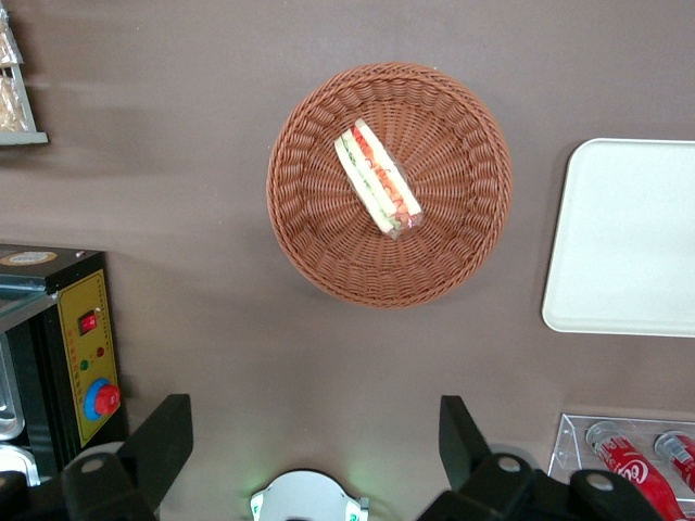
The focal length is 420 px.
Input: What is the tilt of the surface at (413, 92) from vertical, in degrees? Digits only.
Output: 26
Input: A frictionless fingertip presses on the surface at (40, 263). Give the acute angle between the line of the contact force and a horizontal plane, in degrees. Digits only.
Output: 0
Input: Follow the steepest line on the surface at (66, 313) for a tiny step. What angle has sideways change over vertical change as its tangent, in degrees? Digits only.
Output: 1
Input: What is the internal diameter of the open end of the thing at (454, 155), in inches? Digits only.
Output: 10.8
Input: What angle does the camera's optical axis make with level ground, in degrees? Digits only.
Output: 73
